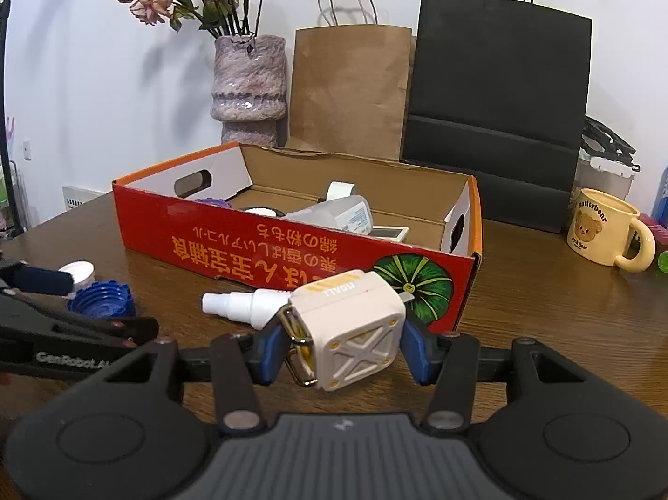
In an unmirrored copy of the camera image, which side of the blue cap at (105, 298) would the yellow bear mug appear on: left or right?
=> right
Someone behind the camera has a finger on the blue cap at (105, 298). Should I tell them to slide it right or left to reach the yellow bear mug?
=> right
